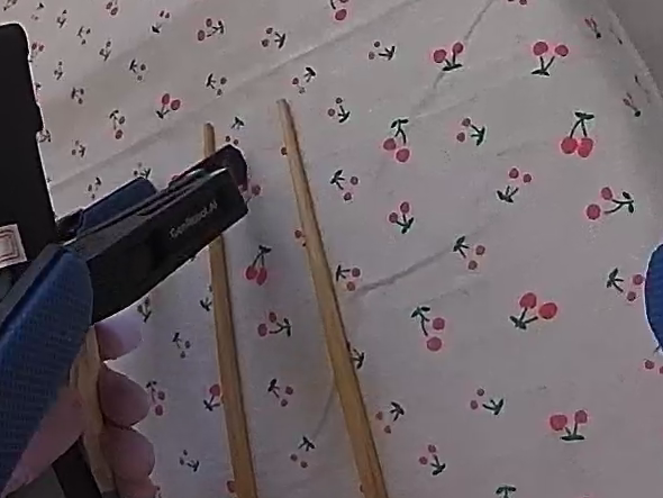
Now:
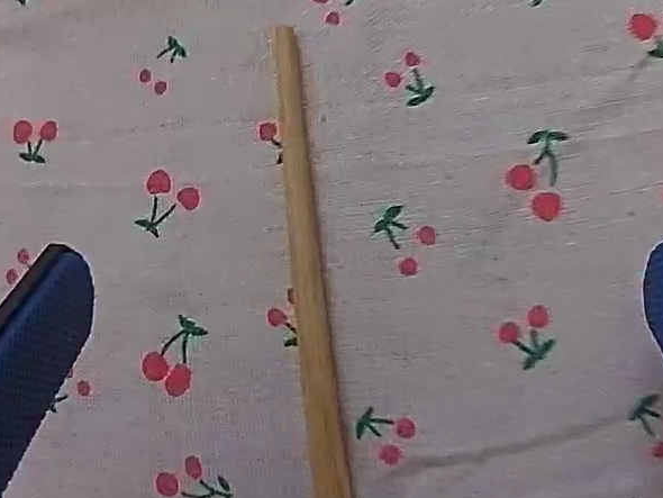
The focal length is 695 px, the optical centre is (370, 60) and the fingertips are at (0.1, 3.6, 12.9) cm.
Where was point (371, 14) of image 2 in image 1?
[318, 83]
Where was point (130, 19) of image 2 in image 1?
[215, 113]
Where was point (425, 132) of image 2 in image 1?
[347, 133]
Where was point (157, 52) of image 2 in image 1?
[230, 126]
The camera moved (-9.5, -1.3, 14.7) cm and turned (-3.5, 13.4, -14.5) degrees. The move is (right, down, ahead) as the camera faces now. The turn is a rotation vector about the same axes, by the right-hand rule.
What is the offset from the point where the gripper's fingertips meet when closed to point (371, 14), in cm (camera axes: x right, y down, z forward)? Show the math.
Same point in image 1: (318, 83)
Lens distortion: small
Without the rotation = (318, 83) rotated by (3.5, -13.4, 14.5) degrees = (151, 5)
Shift in x = 151 − 371 = -220 px
Pixels from centre = 151 − 370 = -219 px
Depth = (focal length × move right − pixels from centre × move ahead) ÷ shift = (695 × (-9.5) − (-219) × 14.7) ÷ (-220) = (-6602.5 − (-3219.3)) ÷ (-220) = -3383.2 ÷ (-220) = 15.4 cm
Right of the camera = (x − centre x) × depth ÷ focal length = (371 − 370) × 15.4 ÷ 695 = 0.0 cm
Down from the camera = (y − centre y) × depth ÷ focal length = (14 − 60) × 15.4 ÷ 695 = -1.0 cm
From the fingertips = (right, down, depth) − fingertips = (0.0, -1.0, 15.4) − (0.1, 3.6, 12.9) = (-0.1, -4.6, 2.5) cm
If I closed now, would that point be between the fingertips? no
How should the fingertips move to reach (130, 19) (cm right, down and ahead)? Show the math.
Same point in image 1: (215, 113)
Lens distortion: small
Without the rotation = (215, 113) rotated by (3.5, -13.4, 14.5) degrees = (30, 8)
Shift in x = 30 − 130 = -100 px
Pixels from centre = 30 − 370 = -340 px
Depth = (focal length × move right − pixels from centre × move ahead) ÷ shift = (695 × (-9.5) − (-340) × 14.7) ÷ (-100) = (-6602.5 − (-4998)) ÷ (-100) = -1604.5 ÷ (-100) = 16.0 cm
Right of the camera ≈ -5.8 cm
Down from the camera ≈ -1.0 cm
From the fingertips = (right, down, depth) − fingertips = (-5.8, -1.0, 16.0) − (0.1, 3.6, 12.9) = (-5.9, -4.6, 3.1) cm
If I closed now, would that point be between the fingertips? no
